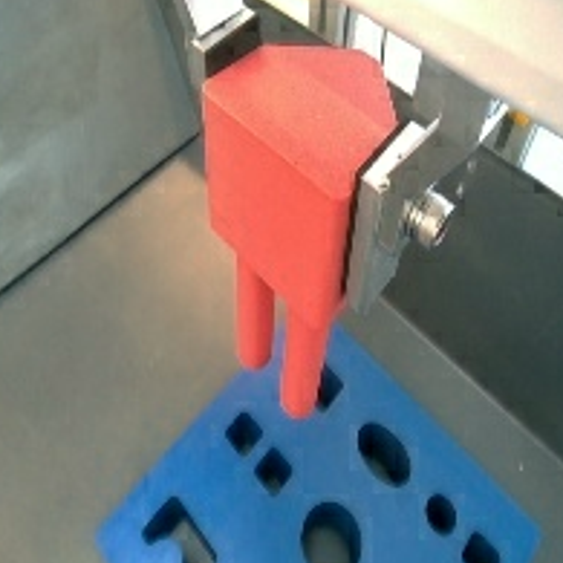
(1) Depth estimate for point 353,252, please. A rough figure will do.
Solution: Point 353,252 sits about 12 cm away.
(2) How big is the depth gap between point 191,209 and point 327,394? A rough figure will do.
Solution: by 12 cm
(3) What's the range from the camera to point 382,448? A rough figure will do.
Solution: It's 37 cm away.
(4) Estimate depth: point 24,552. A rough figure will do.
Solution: 34 cm or so.
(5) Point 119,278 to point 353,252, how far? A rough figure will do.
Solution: Just about 40 cm.
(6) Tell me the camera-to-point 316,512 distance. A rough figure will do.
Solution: Somewhere near 33 cm.
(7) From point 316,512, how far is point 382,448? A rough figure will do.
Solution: About 7 cm.
